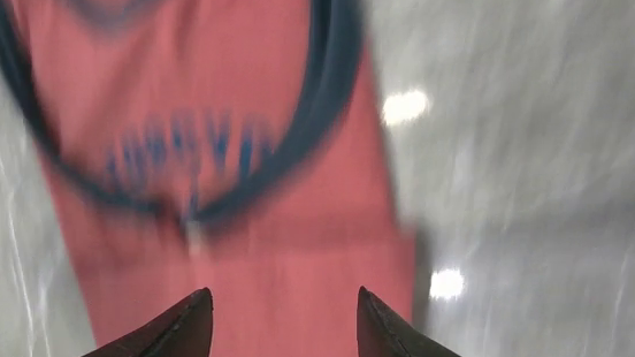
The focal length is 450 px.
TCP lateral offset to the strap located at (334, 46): Right 0.8 inches.
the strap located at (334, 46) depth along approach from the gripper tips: 5.1 inches.
